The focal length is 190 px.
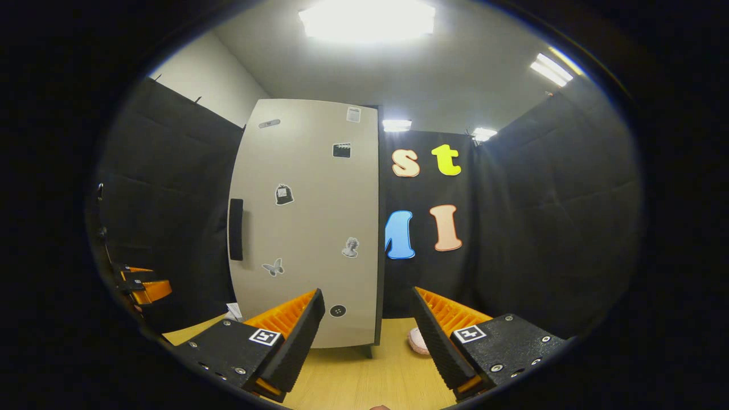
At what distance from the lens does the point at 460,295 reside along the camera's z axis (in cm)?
78.7

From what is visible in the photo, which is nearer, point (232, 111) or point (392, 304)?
point (392, 304)

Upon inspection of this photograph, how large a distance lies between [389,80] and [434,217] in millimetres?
1959

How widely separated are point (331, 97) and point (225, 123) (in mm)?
1760

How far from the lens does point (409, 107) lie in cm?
211.6

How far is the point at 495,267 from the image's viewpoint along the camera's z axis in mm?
692

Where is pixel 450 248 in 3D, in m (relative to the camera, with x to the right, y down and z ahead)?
(0.445, 0.234, 0.870)

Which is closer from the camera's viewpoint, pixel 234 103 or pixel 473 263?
pixel 473 263

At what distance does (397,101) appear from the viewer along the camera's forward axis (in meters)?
2.037

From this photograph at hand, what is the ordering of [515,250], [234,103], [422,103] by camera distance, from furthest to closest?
[422,103]
[234,103]
[515,250]

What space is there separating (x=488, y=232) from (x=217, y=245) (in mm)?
1530

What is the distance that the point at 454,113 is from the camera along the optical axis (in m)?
2.046

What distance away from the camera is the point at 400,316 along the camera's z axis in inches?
31.41

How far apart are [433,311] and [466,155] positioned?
1.231 meters

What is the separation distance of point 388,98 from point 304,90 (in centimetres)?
114.4

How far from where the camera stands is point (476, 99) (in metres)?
1.640

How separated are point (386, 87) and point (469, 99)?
1.106 metres

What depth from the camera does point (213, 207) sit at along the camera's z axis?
78.7 centimetres

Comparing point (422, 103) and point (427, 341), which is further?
point (422, 103)

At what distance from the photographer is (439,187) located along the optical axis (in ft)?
3.219

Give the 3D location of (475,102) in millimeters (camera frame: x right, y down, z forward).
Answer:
(1467, -1623, 1696)

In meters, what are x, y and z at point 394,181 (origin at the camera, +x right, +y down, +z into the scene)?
(0.162, -0.176, 1.010)

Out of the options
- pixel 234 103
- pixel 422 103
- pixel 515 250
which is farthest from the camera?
pixel 422 103
